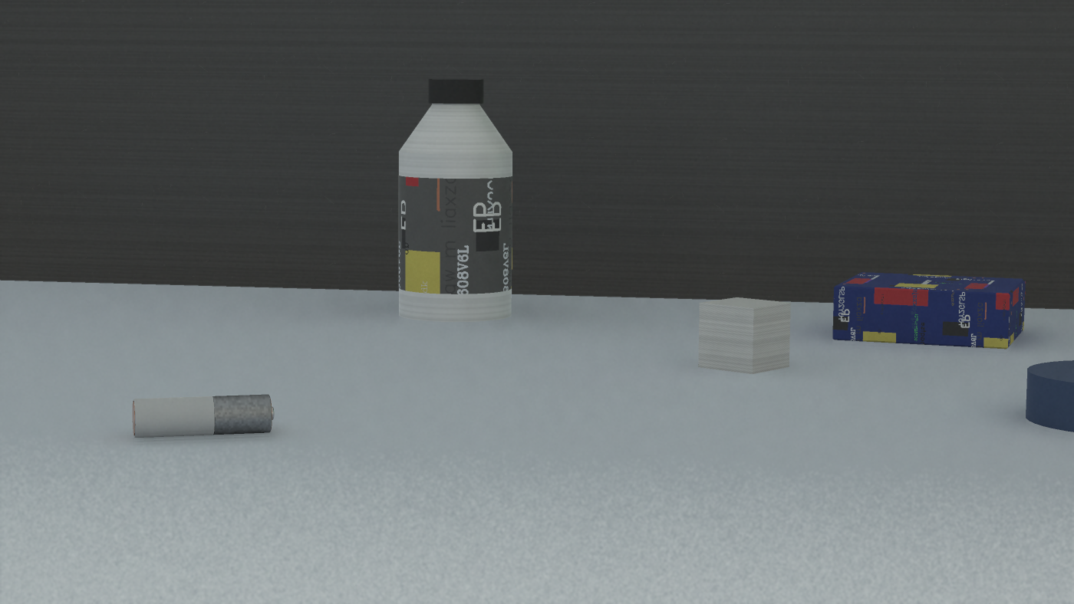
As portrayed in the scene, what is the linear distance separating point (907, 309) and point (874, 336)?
22mm

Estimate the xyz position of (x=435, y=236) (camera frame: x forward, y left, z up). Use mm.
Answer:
(1081, 54, 35)

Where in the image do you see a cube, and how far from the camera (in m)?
(744,335), 0.911 m

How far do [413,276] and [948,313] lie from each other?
28.4 centimetres

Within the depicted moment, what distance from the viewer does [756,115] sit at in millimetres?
1322

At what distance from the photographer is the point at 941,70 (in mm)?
1300

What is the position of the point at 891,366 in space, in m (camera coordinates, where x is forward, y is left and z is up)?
(0.939, -0.164, -0.030)

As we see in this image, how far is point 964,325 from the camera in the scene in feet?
3.291

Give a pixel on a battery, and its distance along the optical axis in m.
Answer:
(202, 415), 0.743 m

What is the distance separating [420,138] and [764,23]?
1.062ft

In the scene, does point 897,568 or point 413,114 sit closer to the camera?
point 897,568

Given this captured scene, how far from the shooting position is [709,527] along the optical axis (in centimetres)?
60.7

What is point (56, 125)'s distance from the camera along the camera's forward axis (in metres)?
1.402

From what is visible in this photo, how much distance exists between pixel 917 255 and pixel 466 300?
1.207ft

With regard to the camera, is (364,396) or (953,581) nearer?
(953,581)

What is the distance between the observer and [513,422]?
0.782 meters

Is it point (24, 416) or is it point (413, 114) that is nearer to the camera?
point (24, 416)

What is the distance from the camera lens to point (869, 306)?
1.018 m

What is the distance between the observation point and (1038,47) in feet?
4.227
